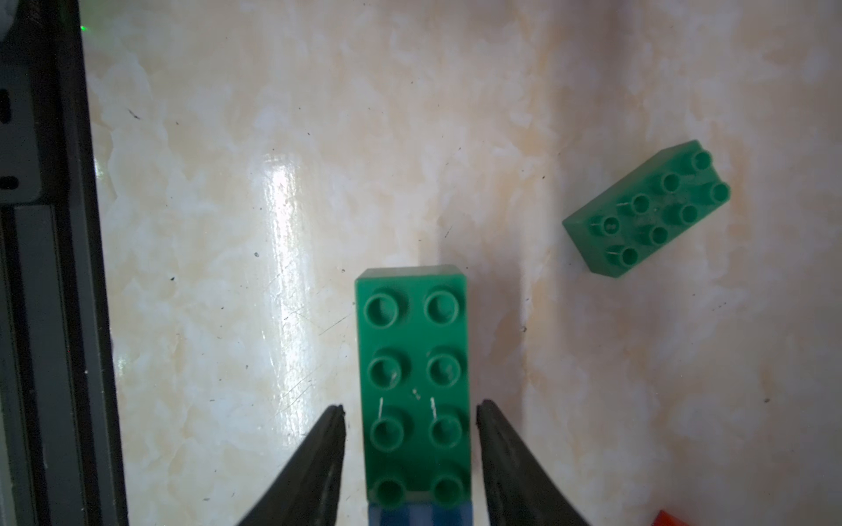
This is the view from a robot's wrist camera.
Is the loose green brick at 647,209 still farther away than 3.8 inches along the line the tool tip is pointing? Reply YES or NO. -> NO
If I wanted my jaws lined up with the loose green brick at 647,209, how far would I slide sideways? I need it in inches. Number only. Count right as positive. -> 4
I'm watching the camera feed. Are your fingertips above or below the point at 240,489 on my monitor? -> above
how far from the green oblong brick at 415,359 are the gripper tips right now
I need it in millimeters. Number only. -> 24
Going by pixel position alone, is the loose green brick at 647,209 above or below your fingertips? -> above
